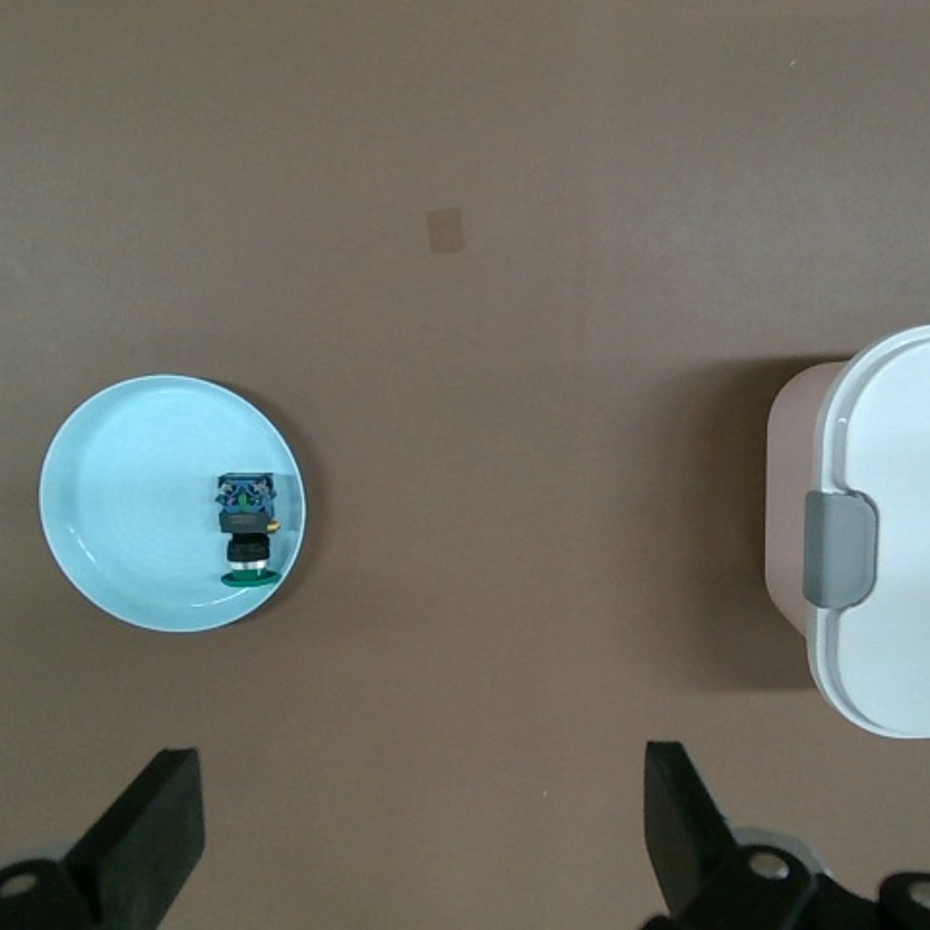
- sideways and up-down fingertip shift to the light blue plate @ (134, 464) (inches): left 9 / up 1
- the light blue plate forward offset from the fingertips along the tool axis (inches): 15
